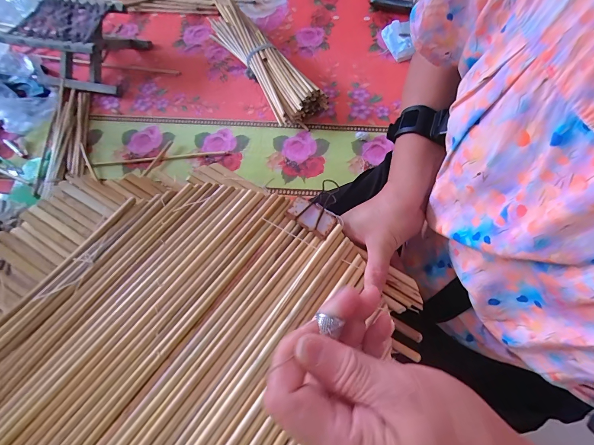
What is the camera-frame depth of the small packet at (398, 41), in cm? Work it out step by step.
Opposite edges: (394, 20), (402, 62)
Physical size across the line of sight ≈ 13.9 cm
Apparent size = sqrt((402 - 394)^2 + (62 - 20)^2) = 43 px
Focal length ≈ 300 px
Depth = focal length * physical size / apparent size = 300 * 13.9 / 43 = 97.0 cm
